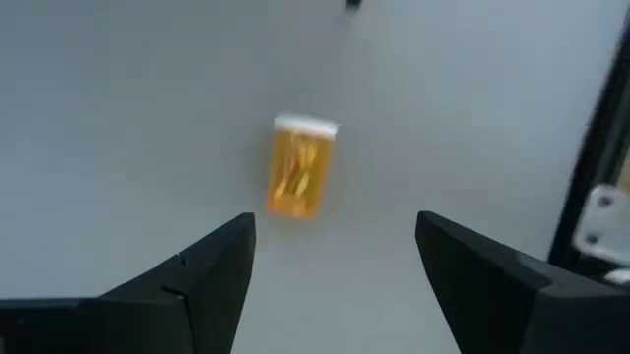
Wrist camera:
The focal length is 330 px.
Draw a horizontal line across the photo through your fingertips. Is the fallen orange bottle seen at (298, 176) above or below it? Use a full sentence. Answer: In the photo, the fallen orange bottle seen at (298, 176) is above the fingertips.
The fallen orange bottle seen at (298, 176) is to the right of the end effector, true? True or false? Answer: False
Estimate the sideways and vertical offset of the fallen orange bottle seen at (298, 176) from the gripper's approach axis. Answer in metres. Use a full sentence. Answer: To center the fallen orange bottle seen at (298, 176) on the tool axis, the gripper moves 0.021 meters to the left and 0.030 meters down.
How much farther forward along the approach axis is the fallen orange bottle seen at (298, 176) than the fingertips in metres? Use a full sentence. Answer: The fingertips would come level with the fallen orange bottle seen at (298, 176) after a forward move of 0.128 meters.
